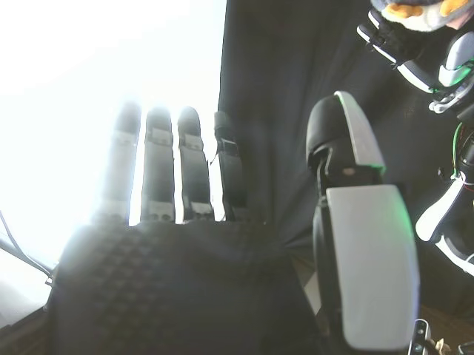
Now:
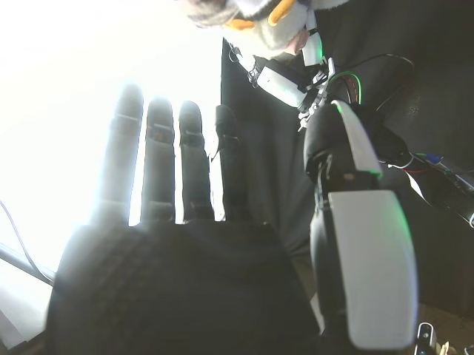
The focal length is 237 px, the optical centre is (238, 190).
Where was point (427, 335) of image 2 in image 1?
[422, 331]
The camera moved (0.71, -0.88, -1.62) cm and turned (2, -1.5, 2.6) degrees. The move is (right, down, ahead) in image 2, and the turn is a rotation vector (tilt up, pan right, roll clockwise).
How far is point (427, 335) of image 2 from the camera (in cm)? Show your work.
Same point in image 1: (422, 331)
Lens distortion: too large to triangulate
Estimated depth ~ 31.9 cm
